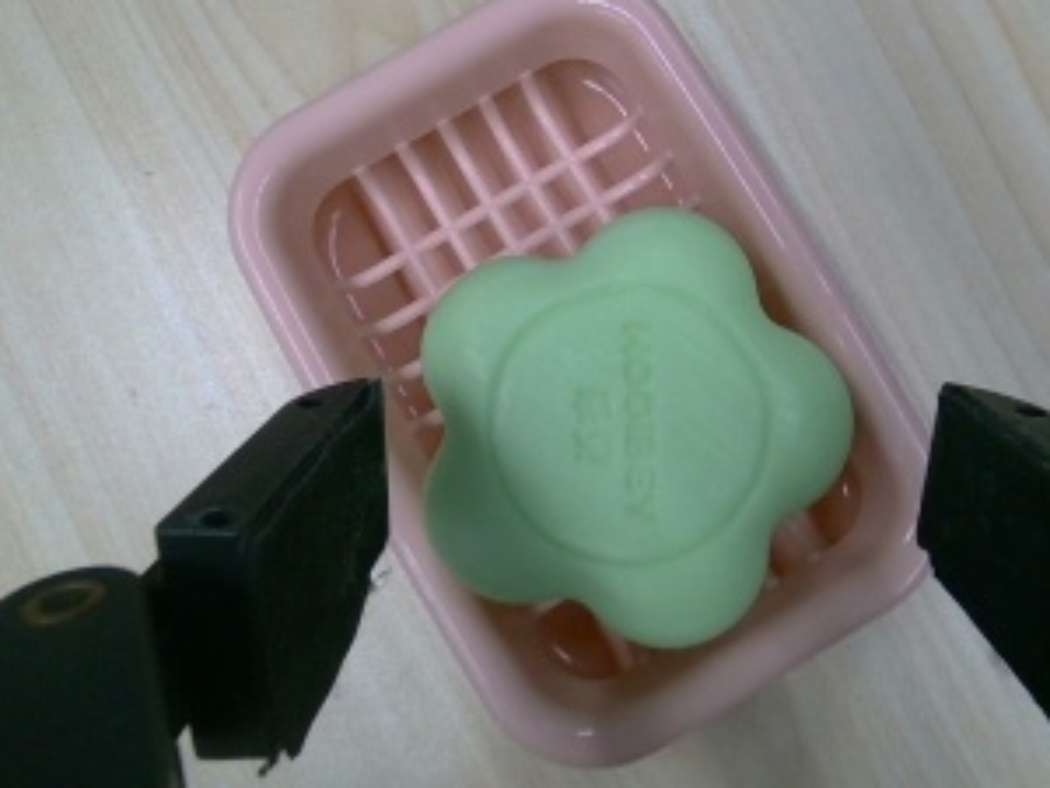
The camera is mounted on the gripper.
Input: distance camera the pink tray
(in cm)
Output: 14.6 cm
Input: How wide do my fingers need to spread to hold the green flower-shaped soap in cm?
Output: 5.9 cm
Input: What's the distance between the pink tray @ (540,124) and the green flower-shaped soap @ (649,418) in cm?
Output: 6.9 cm
